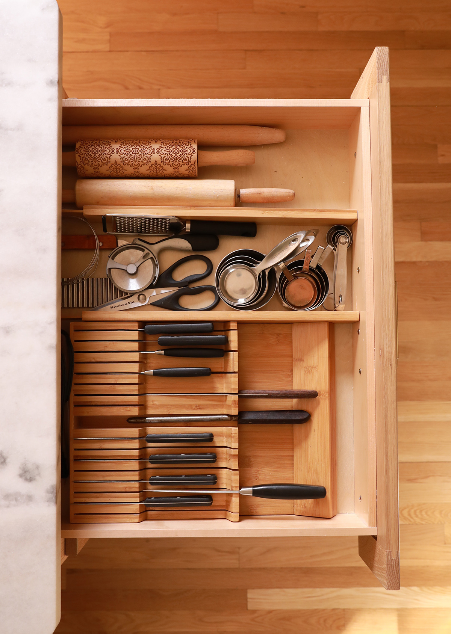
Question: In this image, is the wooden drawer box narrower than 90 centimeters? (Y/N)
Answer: Y

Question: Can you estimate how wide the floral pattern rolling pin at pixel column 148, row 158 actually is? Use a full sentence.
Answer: The real-world width of the floral pattern rolling pin at pixel column 148, row 158 is close to 6.2 centimeters.

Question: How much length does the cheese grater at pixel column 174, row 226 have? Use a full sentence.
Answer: Measured end to end, the cheese grater at pixel column 174, row 226 is approximately 25.8 centimeters.

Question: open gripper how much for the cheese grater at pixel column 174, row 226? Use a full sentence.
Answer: Width-wise, the cheese grater at pixel column 174, row 226 comes in at 3.0 centimeters.

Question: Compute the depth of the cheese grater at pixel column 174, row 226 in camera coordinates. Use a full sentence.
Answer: The depth at the cheese grater at pixel column 174, row 226 is 88.3 centimeters.

